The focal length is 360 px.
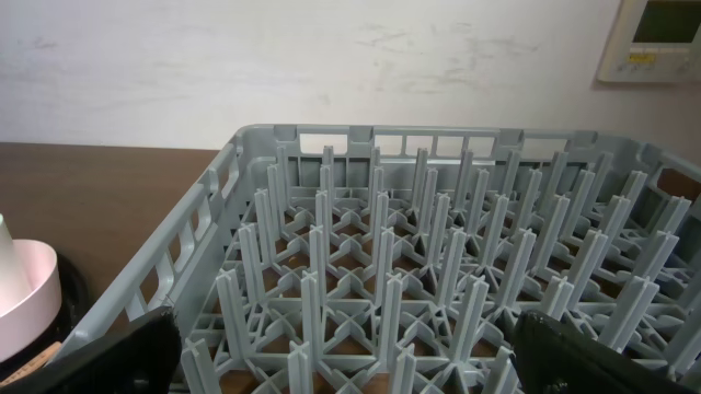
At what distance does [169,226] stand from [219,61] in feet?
1.30

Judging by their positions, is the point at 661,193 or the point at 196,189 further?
the point at 661,193

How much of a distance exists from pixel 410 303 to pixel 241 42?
1.526 feet

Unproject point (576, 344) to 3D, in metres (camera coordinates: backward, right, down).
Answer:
(-0.072, 0.047, 0.030)

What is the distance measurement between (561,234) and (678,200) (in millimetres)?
106

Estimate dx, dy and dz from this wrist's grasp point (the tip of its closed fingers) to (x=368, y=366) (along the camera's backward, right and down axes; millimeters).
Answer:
(-166, 16, 90)

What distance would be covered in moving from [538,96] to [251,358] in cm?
55.0

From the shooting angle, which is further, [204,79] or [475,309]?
[204,79]

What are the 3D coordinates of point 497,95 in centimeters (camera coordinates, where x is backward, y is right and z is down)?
(-56.0, 23.7, -16.0)

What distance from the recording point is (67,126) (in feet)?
2.10

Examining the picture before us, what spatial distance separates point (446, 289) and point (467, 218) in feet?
0.43

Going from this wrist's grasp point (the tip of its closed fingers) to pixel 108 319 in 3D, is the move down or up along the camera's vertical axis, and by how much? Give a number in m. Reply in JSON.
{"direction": "down", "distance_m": 0.030}

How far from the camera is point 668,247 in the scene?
271 mm

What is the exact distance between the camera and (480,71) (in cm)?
54.5

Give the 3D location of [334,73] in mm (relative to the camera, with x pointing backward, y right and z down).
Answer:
(-562, -21, -194)

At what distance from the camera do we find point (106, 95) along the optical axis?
60.6cm

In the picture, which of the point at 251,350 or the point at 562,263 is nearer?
the point at 251,350

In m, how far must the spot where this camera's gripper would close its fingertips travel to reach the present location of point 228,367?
0.20

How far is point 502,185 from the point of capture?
44.7 cm

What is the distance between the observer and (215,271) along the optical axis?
0.32 meters

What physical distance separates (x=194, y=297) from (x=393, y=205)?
0.882ft

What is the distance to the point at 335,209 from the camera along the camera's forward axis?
1.454 feet

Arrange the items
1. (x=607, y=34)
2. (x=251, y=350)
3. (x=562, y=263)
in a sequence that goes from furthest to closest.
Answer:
(x=607, y=34) > (x=562, y=263) > (x=251, y=350)

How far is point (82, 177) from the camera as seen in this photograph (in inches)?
20.90

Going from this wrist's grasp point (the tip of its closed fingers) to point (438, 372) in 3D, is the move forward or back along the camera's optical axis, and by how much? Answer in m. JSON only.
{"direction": "forward", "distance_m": 0.165}

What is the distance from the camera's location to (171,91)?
594mm

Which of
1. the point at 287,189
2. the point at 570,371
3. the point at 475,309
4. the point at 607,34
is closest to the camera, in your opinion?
the point at 570,371
